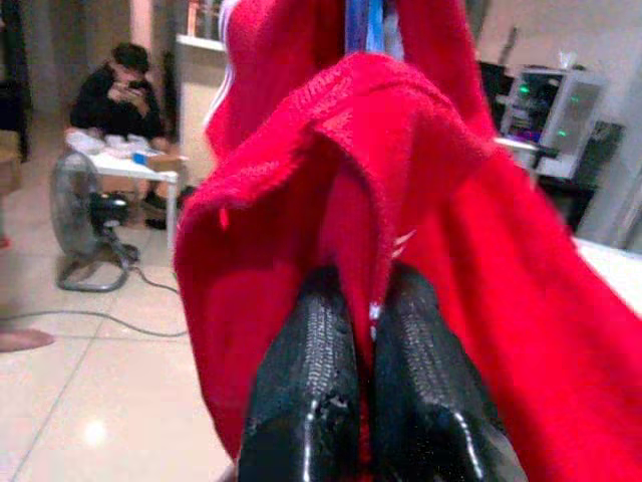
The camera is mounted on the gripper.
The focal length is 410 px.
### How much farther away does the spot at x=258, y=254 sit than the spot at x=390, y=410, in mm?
43 millimeters

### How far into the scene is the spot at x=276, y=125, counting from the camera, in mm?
84 millimeters

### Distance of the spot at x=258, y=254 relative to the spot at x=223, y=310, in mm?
18 millimeters

